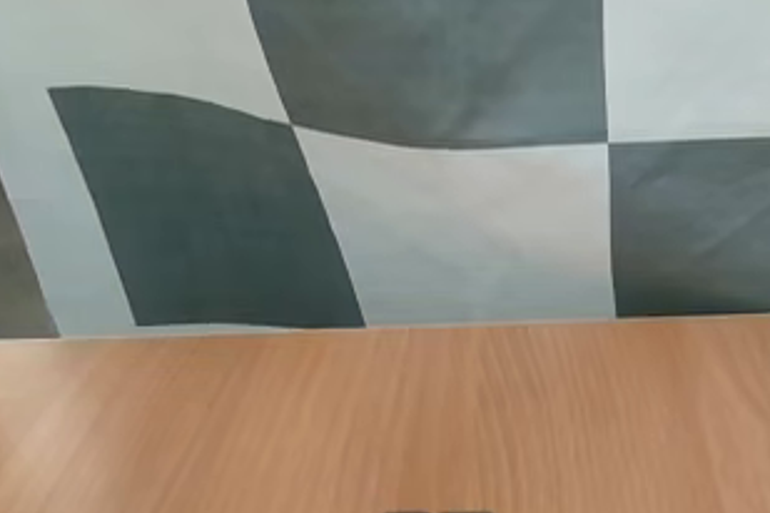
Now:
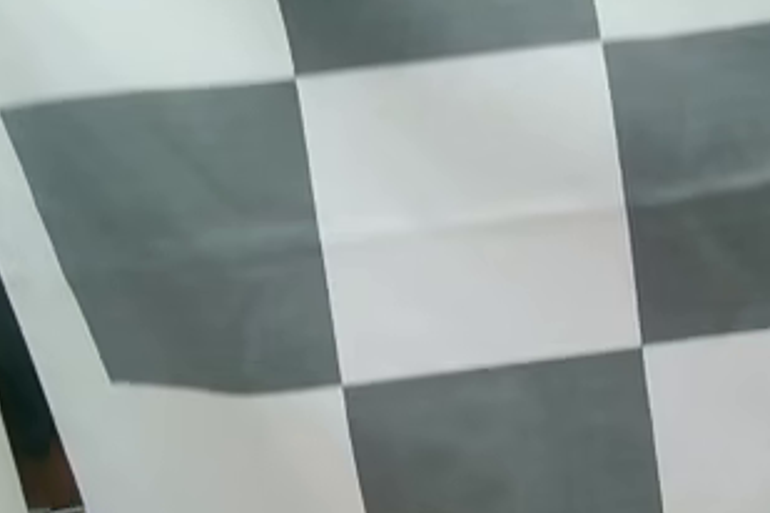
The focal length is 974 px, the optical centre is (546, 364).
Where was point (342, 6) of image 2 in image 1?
out of view
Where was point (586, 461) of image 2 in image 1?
out of view
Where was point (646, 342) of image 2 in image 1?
out of view
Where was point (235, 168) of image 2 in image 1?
out of view
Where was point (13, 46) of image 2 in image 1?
out of view
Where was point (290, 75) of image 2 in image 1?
out of view
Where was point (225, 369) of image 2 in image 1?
out of view
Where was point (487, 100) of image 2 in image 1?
out of view
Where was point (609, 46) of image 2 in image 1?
out of view
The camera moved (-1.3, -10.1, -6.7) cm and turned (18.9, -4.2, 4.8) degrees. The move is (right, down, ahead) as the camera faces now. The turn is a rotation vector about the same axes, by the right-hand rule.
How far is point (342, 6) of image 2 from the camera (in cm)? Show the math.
In image 1: out of view, so can't triangulate
Depth by eye: about 46.7 cm
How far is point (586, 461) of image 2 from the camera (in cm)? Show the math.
In image 1: out of view, so can't triangulate
Depth by eye: about 51.1 cm
